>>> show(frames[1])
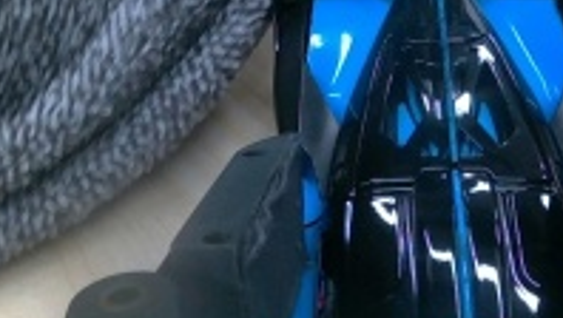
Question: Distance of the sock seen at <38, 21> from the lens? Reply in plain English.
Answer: About 11.7 centimetres from the camera.

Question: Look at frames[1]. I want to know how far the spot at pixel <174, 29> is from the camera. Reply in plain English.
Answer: 12.2 centimetres from the camera.

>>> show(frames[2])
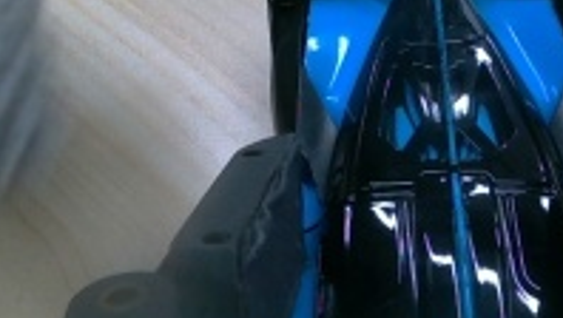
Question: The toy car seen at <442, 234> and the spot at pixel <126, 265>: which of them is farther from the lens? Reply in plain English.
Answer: The spot at pixel <126, 265> is the more distant one.

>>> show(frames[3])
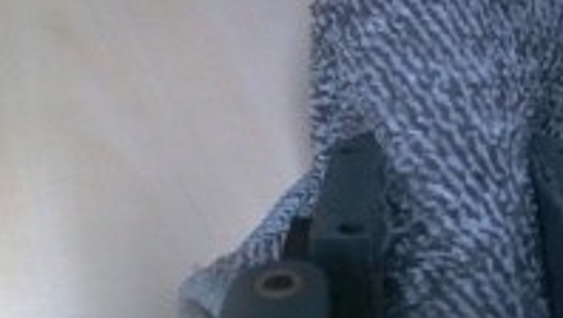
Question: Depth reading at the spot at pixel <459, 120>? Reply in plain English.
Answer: Depth: 9.2 centimetres.

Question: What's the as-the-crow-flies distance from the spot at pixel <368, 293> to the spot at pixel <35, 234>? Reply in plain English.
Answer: Somewhere around 11.0 centimetres.

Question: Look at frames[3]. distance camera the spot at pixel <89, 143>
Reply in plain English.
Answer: Close to 16.5 centimetres.

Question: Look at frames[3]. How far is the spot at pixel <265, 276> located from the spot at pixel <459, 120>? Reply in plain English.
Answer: 4.0 centimetres or so.

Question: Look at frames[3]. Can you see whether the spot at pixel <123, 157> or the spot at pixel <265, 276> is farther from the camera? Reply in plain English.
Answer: Probably the spot at pixel <123, 157>.

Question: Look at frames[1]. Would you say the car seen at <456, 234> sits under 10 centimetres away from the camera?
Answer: yes

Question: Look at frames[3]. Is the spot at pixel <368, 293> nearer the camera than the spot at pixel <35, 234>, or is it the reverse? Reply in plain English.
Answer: The spot at pixel <368, 293> is closest.

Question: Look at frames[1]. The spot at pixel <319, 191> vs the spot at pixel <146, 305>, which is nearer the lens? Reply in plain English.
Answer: I'd say the spot at pixel <146, 305>.

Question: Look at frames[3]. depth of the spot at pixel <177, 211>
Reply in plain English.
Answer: 14.9 centimetres from the camera.

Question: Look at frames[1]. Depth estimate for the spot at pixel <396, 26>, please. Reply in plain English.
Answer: I'd say 10.0 centimetres.

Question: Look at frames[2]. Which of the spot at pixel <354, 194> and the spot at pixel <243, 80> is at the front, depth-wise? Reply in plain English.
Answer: It looks like the spot at pixel <354, 194> is nearer.

